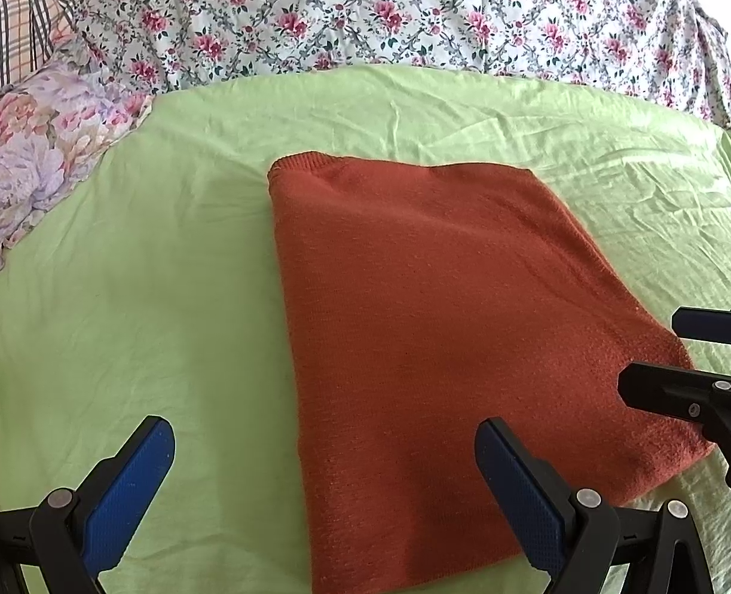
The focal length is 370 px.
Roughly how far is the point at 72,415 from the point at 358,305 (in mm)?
203

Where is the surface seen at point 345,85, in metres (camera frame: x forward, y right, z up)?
(0.471, -0.022, 0.305)

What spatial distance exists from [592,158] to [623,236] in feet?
0.530

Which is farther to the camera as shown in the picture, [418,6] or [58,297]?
[418,6]

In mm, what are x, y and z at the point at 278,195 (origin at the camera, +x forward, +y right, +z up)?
(271, -65, 78)

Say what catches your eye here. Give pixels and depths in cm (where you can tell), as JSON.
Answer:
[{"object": "light green sheet", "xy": [105, 295], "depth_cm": 25.6}, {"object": "rust-orange knitted garment", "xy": [450, 343], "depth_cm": 18.3}, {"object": "floral lilac pillow", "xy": [15, 175]}]

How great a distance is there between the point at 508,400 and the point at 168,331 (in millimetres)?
219

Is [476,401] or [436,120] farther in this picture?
[436,120]

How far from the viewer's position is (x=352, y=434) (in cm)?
15.0

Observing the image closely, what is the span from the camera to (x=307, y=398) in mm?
161

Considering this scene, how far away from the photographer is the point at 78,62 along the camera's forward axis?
40.7 centimetres

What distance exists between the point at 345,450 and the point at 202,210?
0.283 m

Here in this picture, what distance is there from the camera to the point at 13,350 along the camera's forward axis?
20.9cm

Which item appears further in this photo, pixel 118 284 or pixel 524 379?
pixel 118 284

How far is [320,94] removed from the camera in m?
0.465

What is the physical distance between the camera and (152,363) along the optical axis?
213 millimetres

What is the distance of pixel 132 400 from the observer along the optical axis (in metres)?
0.193

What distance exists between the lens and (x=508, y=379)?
172mm
